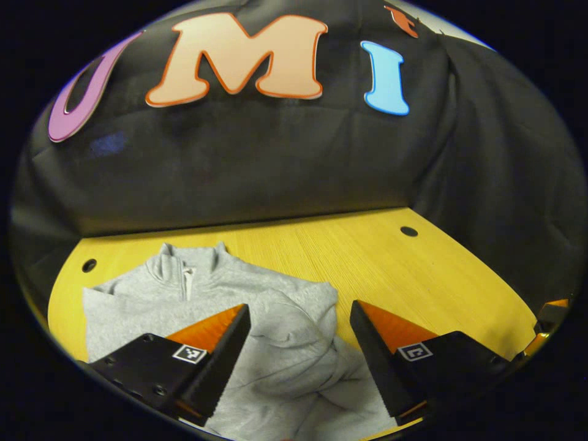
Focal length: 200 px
Query: Report the depth value at the spot at (438, 208).
Result: 508 mm
Query: Depth to the yellow wooden table at (397, 270), please.
Result: 333 mm
Query: If I'm looking through this camera, how far away is the grey zip-neck sweatshirt at (255, 305)?
Result: 240 mm
